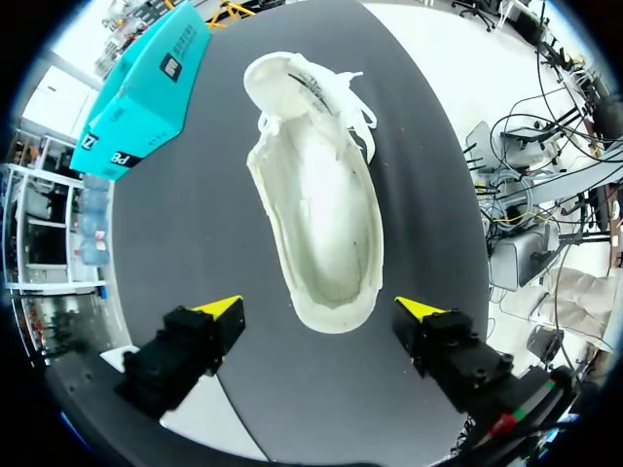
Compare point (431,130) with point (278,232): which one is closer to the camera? point (278,232)
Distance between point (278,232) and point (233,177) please 15.4 cm
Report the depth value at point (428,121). 21.4 cm
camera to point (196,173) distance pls 26.3 cm
